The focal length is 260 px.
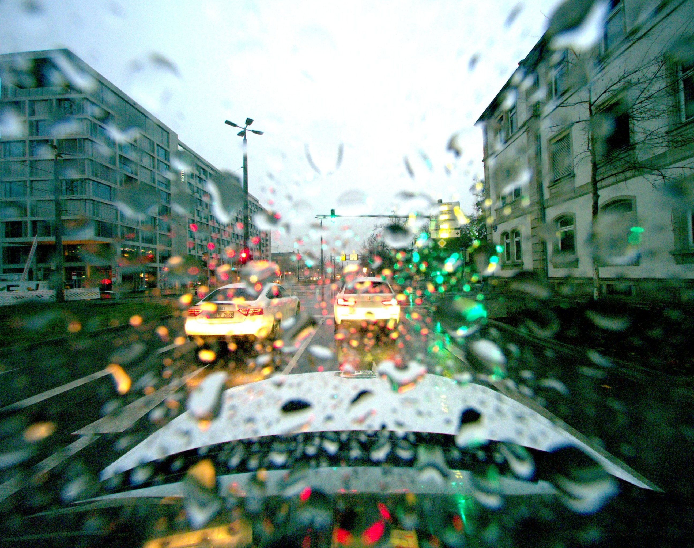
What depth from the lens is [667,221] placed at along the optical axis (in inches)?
315

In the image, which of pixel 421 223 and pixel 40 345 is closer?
pixel 40 345

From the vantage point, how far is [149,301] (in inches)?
740

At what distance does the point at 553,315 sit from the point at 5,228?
68.3 meters

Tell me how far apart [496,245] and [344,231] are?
5350 centimetres

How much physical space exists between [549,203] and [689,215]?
537cm

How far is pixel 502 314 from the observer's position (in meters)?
8.78

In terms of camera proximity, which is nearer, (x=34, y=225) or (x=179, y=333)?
(x=179, y=333)

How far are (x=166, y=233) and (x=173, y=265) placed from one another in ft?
22.8

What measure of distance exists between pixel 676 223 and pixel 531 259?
6.33 meters

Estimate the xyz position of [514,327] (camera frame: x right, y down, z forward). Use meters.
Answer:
(4.26, 1.43, 6.80)

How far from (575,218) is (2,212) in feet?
255

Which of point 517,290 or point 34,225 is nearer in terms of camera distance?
point 517,290

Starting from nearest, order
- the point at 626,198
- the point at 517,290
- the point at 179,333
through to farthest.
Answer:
the point at 179,333, the point at 626,198, the point at 517,290

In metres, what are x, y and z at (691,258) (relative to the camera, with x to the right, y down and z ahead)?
(9.76, -0.40, 7.46)

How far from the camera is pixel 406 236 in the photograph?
16.9 meters

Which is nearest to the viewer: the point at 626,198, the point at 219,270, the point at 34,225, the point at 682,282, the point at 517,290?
the point at 682,282

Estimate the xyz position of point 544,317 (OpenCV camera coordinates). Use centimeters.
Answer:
(445, 103, 600)

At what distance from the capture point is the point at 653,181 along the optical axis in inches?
328

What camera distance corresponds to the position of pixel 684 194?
7699 mm

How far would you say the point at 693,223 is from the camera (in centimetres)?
758

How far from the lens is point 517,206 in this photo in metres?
15.0

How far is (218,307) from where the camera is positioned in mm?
5268
